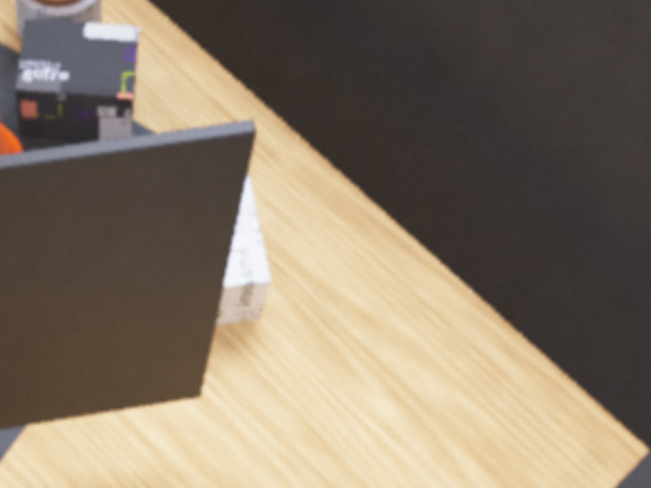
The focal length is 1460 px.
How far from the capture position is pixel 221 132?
0.709 meters

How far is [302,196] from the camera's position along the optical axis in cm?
122.9

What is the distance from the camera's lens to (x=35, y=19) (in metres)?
1.194

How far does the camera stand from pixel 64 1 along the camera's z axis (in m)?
1.172

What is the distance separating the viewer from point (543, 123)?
122.4cm

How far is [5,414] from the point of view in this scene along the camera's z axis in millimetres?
989
